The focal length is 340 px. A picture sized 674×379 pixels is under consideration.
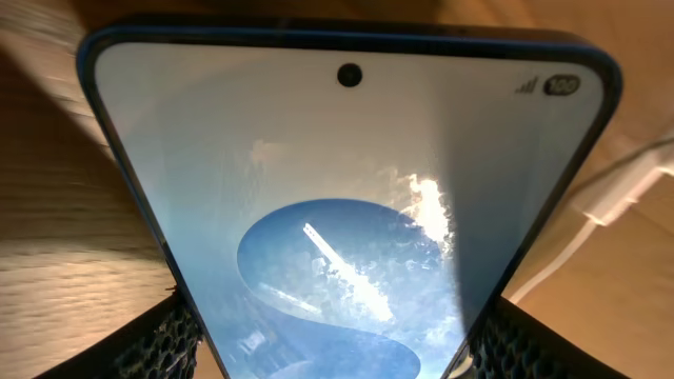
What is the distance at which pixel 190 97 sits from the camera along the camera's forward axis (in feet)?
0.168

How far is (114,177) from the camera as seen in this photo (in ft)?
0.239

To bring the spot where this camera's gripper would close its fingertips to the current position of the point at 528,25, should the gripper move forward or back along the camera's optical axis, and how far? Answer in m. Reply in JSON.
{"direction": "forward", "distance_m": 0.024}

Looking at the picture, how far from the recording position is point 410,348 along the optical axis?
9.3 cm

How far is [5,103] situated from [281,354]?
0.267 feet

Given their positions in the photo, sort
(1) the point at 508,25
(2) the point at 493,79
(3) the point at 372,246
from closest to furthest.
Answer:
(2) the point at 493,79 → (3) the point at 372,246 → (1) the point at 508,25

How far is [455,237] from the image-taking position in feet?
0.222

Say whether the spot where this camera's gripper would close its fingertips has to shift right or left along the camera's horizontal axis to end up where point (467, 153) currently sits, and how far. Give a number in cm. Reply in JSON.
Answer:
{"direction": "right", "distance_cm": 2.2}

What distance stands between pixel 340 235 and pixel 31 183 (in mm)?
60

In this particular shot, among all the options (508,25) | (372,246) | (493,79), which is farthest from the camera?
(508,25)

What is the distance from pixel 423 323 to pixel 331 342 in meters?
0.025

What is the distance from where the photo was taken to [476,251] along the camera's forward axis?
7.0 cm

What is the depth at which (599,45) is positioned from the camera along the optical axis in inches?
6.36

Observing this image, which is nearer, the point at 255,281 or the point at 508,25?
the point at 255,281

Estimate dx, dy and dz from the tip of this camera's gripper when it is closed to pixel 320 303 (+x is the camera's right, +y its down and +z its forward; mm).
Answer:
(-4, -7, -14)

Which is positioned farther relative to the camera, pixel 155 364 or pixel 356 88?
pixel 155 364

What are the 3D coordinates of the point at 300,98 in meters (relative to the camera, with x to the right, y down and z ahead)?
(-0.006, -0.014, 0.051)

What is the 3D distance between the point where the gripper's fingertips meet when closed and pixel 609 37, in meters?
0.178

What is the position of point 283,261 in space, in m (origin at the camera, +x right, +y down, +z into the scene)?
(-0.012, 0.015, 0.073)

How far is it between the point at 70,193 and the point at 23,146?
13 millimetres

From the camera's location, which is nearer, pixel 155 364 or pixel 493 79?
pixel 493 79

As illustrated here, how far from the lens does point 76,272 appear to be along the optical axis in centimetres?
8.3

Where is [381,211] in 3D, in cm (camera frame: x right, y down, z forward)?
(0.8, 0.4, 6.4)

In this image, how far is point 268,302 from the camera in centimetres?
8.1

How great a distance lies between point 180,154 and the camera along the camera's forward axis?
0.057 m

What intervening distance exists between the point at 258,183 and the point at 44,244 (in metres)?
0.053

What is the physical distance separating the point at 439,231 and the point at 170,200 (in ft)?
0.169
